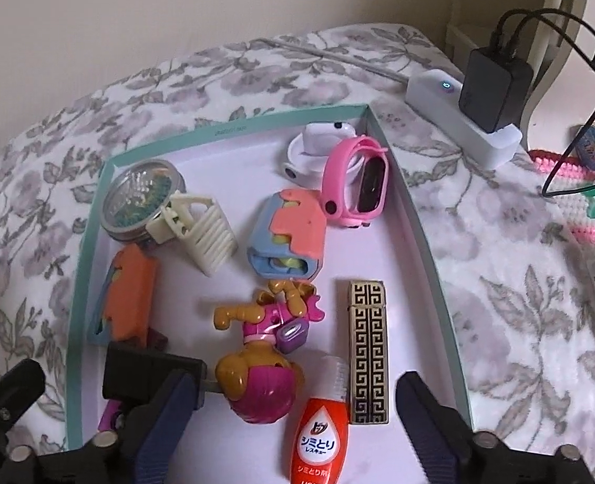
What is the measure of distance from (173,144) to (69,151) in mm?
189

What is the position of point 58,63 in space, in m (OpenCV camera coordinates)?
(-0.364, -0.297, 0.346)

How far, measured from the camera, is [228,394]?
13.7cm

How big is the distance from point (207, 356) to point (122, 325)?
0.181 feet

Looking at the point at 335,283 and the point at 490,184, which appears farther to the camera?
the point at 490,184

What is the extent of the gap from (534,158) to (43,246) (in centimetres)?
49.4

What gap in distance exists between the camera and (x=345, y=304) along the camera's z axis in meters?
0.191

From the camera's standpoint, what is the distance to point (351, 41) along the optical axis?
1.223ft

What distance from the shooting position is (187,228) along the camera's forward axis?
18.0cm

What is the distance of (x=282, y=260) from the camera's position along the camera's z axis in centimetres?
16.8

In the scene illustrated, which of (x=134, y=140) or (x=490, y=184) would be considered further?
(x=134, y=140)

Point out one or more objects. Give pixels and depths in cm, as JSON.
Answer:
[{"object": "shallow teal-rimmed box", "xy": [428, 253], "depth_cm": 17.6}, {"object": "toy dog", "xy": [265, 353], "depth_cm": 15.0}, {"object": "pink watch", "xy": [360, 179], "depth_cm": 23.5}, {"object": "gold-patterned case", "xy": [368, 353], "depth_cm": 16.1}, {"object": "round tin", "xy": [139, 200], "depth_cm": 22.2}, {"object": "orange bottle", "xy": [318, 447], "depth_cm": 13.3}]

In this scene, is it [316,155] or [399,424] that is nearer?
[399,424]

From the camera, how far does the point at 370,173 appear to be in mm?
219

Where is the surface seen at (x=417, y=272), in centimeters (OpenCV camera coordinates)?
(7.5, 1.8, 19.3)

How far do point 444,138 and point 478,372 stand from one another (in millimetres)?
202

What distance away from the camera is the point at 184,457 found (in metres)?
0.150

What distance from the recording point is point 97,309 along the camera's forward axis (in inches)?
7.35
